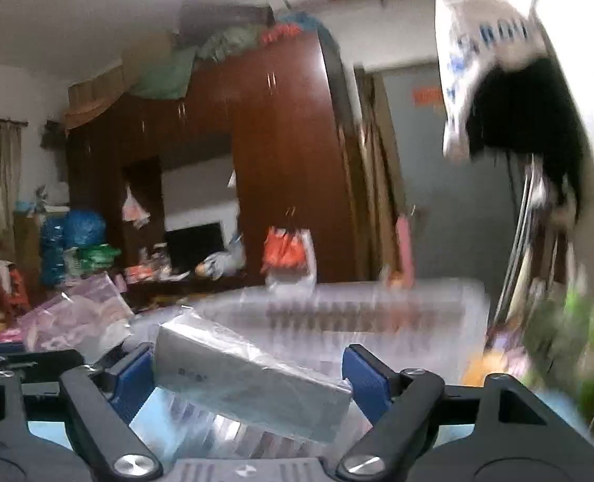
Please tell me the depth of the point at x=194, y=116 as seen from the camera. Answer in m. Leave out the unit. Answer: 2.82
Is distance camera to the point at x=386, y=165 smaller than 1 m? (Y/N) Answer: N
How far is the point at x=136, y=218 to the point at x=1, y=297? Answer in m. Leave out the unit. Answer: 1.42
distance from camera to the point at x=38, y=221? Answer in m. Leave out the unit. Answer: 3.09
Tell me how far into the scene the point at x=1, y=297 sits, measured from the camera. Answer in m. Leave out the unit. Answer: 2.60
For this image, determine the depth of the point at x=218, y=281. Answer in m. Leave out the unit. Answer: 2.82
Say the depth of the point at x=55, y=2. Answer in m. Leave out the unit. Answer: 2.50
